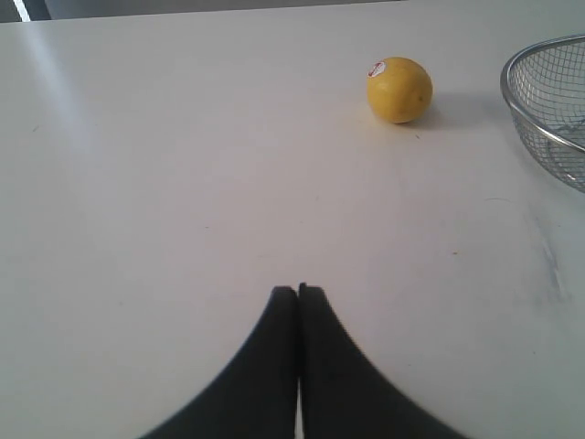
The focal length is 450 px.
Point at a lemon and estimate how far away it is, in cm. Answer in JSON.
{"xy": [402, 91], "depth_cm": 38.2}
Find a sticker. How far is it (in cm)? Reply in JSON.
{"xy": [377, 69], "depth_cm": 39.9}
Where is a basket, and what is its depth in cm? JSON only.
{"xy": [548, 91], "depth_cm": 40.0}
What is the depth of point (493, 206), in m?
0.330
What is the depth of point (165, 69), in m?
0.510
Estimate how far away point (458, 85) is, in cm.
46.5
